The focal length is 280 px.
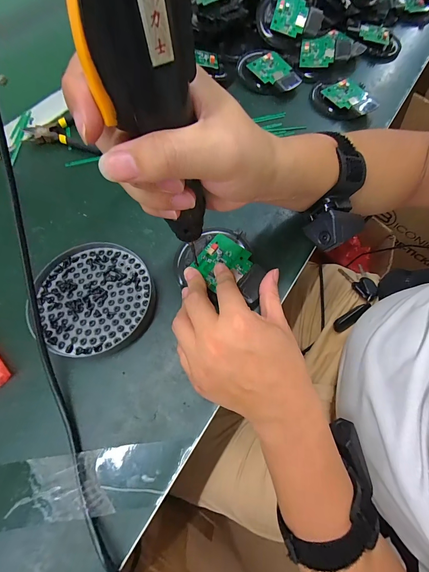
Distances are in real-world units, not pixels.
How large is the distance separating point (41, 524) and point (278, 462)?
19.1 cm

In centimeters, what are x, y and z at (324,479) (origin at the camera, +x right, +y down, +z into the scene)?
(8.7, 14.5, 21.5)

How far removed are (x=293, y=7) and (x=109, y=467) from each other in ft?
2.22

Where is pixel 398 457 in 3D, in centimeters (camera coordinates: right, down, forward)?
(17.5, 15.8, 25.4)

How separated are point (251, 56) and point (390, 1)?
33.5cm

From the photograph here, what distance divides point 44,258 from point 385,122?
50.9cm

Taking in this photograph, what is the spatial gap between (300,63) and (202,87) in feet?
1.36

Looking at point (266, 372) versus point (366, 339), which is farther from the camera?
point (366, 339)

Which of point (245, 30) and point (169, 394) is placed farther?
point (245, 30)

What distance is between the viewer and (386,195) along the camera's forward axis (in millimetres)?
278

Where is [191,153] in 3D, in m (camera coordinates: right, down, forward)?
(-0.010, -0.066, 0.132)

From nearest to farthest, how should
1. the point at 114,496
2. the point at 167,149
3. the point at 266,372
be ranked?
the point at 167,149
the point at 266,372
the point at 114,496

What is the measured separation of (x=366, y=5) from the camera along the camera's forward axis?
447mm

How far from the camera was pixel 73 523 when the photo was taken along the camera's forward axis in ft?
0.80

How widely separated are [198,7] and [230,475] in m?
0.72

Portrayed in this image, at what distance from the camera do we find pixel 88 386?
27.7 centimetres

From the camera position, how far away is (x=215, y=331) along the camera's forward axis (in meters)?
0.22

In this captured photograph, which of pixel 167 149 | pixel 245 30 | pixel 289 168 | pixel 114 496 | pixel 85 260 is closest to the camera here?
pixel 167 149

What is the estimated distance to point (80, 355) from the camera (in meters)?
0.28

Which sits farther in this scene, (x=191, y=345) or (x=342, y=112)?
(x=342, y=112)

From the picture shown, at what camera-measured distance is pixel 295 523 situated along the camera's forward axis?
0.22 meters

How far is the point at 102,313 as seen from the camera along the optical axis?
0.29m

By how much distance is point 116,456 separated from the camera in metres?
0.26
